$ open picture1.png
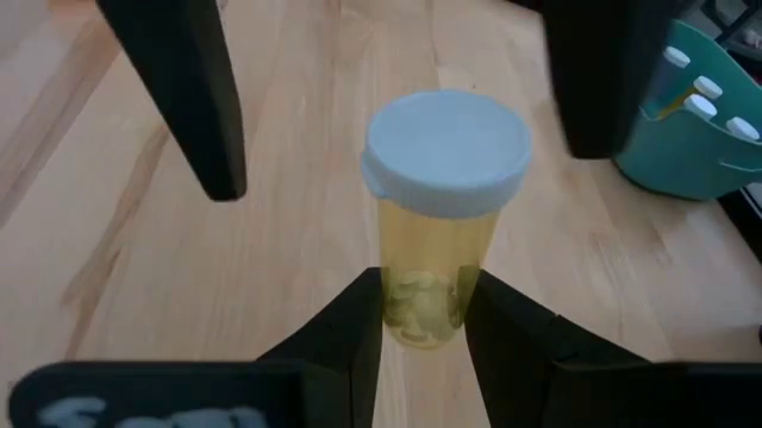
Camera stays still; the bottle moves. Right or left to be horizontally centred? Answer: left
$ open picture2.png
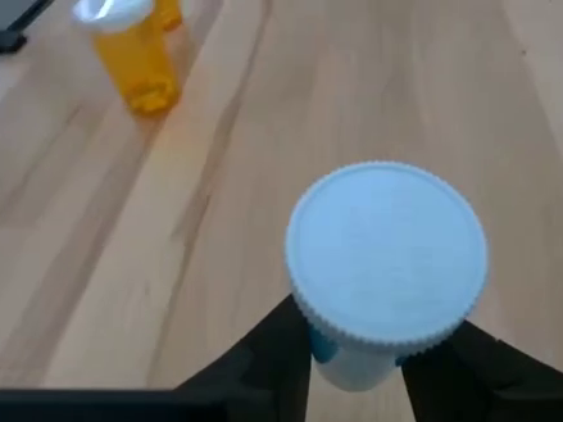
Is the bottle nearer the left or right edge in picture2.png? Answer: left
